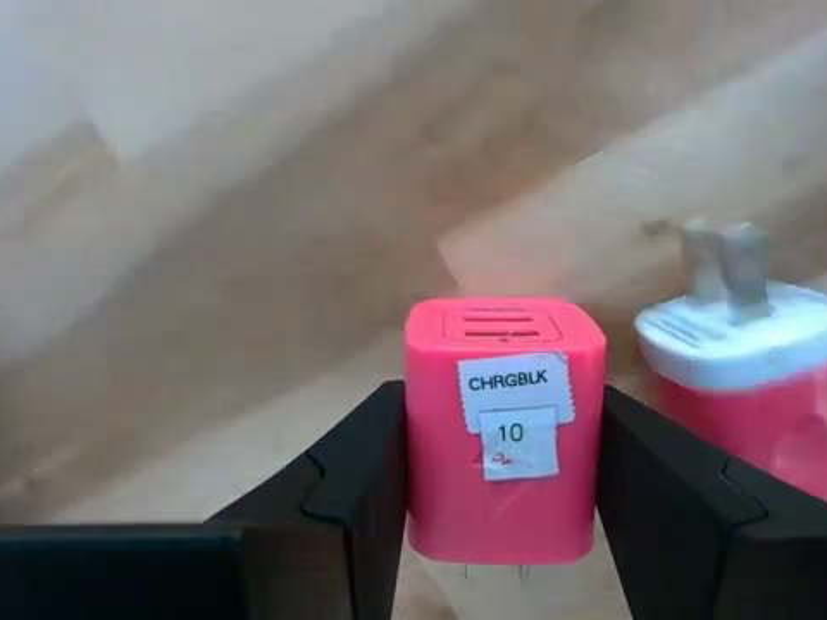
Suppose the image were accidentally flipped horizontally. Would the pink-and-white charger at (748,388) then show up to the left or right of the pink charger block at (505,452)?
left

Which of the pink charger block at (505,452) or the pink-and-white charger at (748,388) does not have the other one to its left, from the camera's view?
the pink charger block

